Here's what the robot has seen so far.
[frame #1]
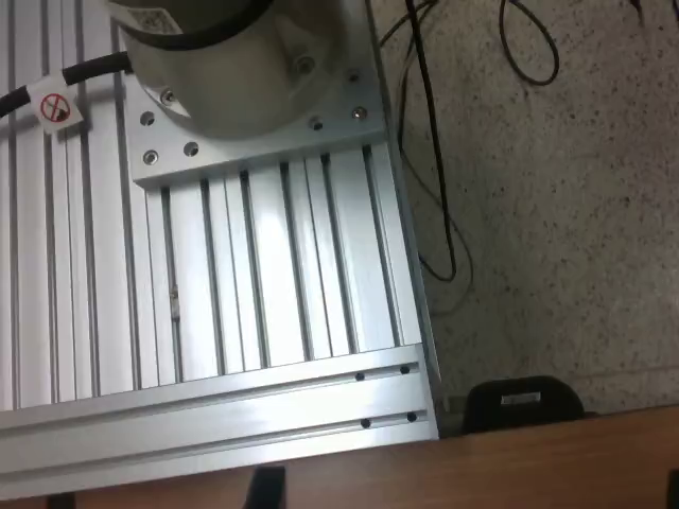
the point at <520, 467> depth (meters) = 0.446
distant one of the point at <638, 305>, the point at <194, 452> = point at <638, 305>
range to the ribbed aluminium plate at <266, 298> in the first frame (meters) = 0.447
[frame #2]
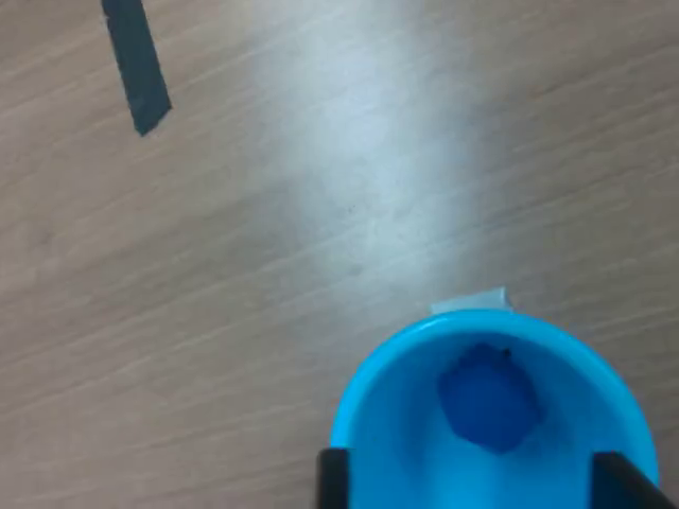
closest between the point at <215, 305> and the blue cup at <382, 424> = blue cup at <382, 424>
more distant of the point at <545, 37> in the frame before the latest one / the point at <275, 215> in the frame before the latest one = point at <545, 37> in the frame before the latest one
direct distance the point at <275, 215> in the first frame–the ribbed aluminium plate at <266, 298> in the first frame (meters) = 0.059
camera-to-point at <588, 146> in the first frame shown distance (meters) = 1.225
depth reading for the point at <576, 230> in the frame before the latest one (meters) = 1.191
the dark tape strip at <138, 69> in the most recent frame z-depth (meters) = 0.348
